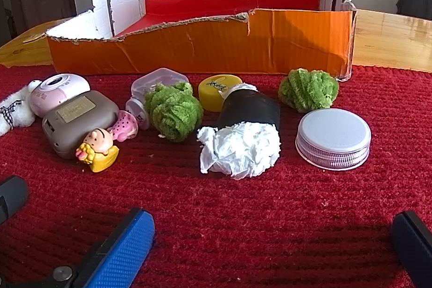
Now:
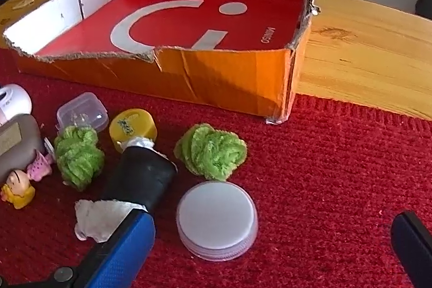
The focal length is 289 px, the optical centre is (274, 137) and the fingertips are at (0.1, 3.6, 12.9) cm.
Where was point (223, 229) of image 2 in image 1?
[348, 136]
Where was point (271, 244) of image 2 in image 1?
[383, 152]
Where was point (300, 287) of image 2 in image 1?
[421, 176]
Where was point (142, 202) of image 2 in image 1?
[270, 122]
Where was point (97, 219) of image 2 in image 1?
[229, 140]
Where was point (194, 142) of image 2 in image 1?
[302, 75]
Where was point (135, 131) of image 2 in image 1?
[228, 87]
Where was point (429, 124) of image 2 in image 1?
out of view
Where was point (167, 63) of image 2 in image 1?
[256, 25]
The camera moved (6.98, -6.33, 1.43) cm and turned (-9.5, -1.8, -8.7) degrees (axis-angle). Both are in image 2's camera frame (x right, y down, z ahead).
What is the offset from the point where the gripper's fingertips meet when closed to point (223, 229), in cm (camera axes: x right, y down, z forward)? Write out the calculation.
Same point in image 1: (348, 136)
Lens distortion: small
Without the rotation = (348, 136) rotated by (9.5, 1.8, 8.7) degrees = (362, 100)
Disparity in x = 362 - 223 = 139 px
Pixels from centre = 362 - 274 = 88 px
Depth = (focal length * move right - pixels from centre * move ahead) / disparity = (289 * 6.98 - 88 * 1.43) / 139 = (2017.22 - 125.84) / 139 = 1891.38 / 139 = 13.6 cm
Right of the camera ≈ -2.5 cm
Down from the camera ≈ 4.5 cm
From the fingertips = (right, down, depth) - fingertips = (-2.5, 4.5, 13.6) - (0.1, 3.6, 12.9) = (-2.6, 0.9, 0.7) cm
Between the fingers? maybe
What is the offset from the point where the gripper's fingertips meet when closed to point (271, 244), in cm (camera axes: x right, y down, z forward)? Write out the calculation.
Same point in image 1: (383, 152)
Lens distortion: small
Without the rotation = (383, 152) rotated by (9.5, 1.8, 8.7) degrees = (394, 121)
Disparity in x = 394 - 271 = 123 px
Pixels from centre = 394 - 274 = 120 px
Depth = (focal length * move right - pixels from centre * move ahead) / disparity = (289 * 6.98 - 120 * 1.43) / 123 = (2017.22 - 171.6) / 123 = 1845.62 / 123 = 15.0 cm
Right of the camera ≈ -0.2 cm
Down from the camera ≈ 5.8 cm
From the fingertips = (right, down, depth) - fingertips = (-0.2, 5.8, 15.0) - (0.1, 3.6, 12.9) = (-0.3, 2.2, 2.1) cm
Between the fingers? no
